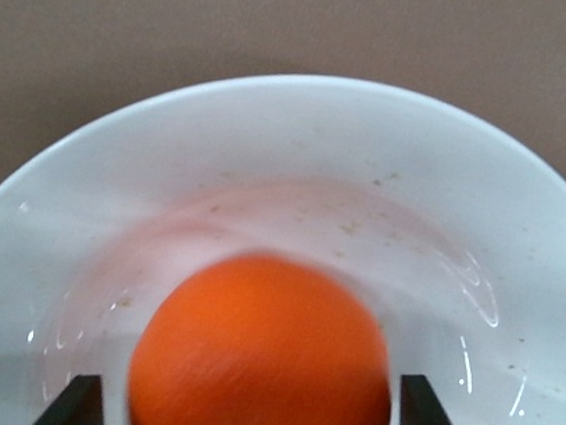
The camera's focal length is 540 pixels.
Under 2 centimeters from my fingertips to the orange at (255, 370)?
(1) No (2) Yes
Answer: 1
